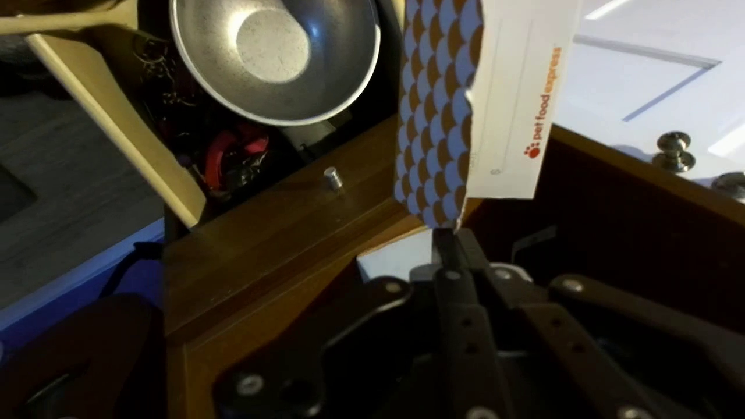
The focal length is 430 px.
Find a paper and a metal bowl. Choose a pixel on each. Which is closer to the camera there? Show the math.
Paper: pixel (515, 105), depth ≈ 15.3 cm
Metal bowl: pixel (273, 46), depth ≈ 46.9 cm
Compare the depths: 15.3 < 46.9
Closer: paper
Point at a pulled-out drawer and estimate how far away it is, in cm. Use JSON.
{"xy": [116, 128], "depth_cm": 37.2}
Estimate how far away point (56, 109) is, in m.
1.12
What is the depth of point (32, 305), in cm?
129.1
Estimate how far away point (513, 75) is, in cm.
14.7
